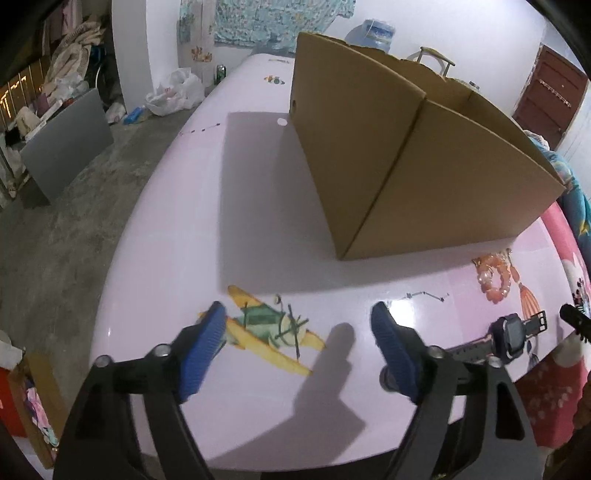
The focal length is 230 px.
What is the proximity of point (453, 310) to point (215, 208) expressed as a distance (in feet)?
0.65

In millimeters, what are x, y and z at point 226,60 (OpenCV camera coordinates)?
(-550, -1496, 1286)

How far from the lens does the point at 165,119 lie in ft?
3.43

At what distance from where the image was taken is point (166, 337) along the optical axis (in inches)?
4.30

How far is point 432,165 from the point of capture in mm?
81

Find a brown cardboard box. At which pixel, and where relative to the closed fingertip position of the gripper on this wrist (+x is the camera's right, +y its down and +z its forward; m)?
(424,165), offset (0.055, -0.070, -0.050)

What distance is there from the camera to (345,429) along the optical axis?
0.10m

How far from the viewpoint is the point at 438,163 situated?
80mm

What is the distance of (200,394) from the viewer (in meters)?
0.10

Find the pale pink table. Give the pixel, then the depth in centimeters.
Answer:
[259, 207], 16.6 centimeters

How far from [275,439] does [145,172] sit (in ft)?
3.45

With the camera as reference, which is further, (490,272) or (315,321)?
(490,272)

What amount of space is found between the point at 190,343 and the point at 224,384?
4.4 cm

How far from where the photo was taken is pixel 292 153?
206 millimetres

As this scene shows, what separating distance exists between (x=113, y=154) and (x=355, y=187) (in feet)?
4.37

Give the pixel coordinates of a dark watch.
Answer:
(512,332)

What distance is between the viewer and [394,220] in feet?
0.38

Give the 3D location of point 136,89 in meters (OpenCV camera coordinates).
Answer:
(-1.058, -1.057, 0.943)

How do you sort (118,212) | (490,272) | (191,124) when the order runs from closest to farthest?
(490,272), (191,124), (118,212)

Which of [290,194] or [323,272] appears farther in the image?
[290,194]

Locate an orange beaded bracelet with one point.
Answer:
(495,279)
